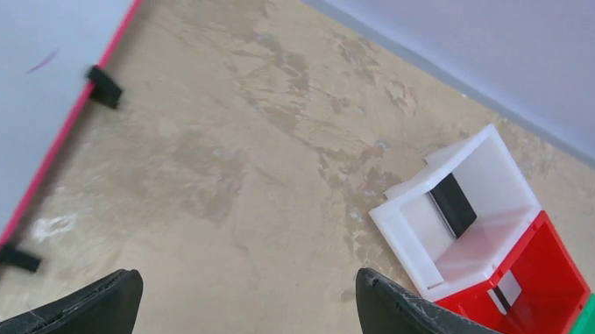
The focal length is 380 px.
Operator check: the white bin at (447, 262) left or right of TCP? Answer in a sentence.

The answer is right.

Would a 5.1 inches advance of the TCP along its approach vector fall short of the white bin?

yes

